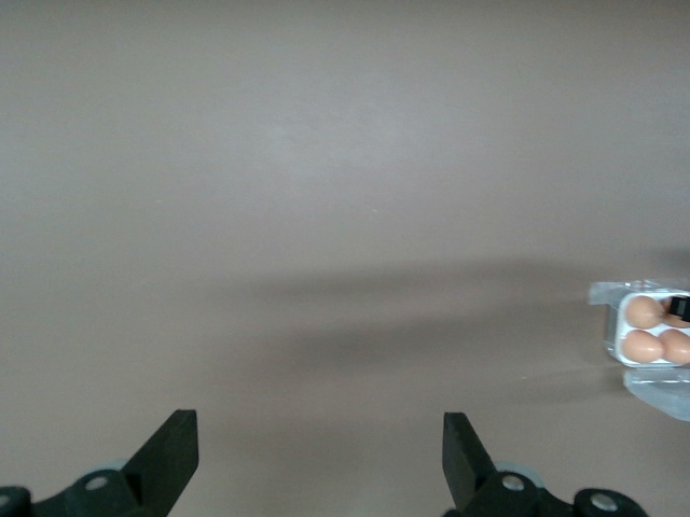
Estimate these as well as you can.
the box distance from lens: 21.1 inches.
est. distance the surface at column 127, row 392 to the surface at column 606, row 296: 26.1 inches.
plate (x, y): Plate not found.
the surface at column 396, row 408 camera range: 22.7 inches.
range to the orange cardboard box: Not in this picture.
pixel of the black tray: Not in view.
